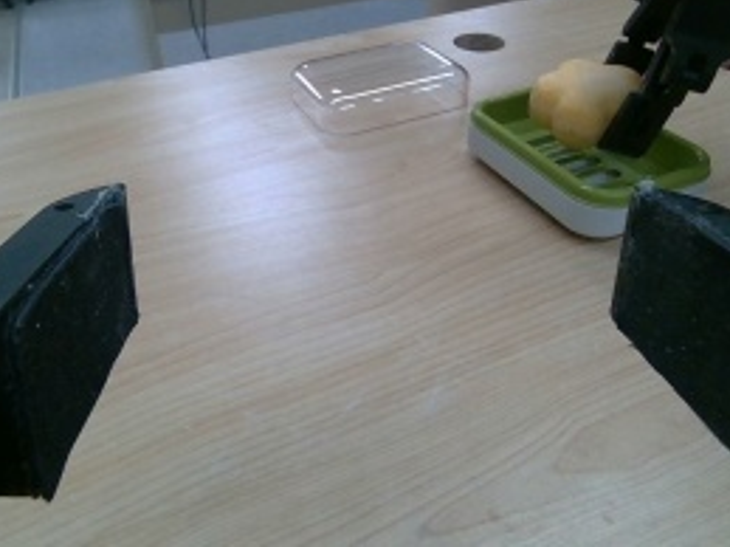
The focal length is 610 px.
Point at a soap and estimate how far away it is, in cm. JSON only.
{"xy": [579, 97], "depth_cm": 34.5}
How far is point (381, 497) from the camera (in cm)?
23.4
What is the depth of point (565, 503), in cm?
22.7
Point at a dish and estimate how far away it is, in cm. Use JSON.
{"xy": [689, 167], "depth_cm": 34.4}
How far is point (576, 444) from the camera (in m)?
0.25
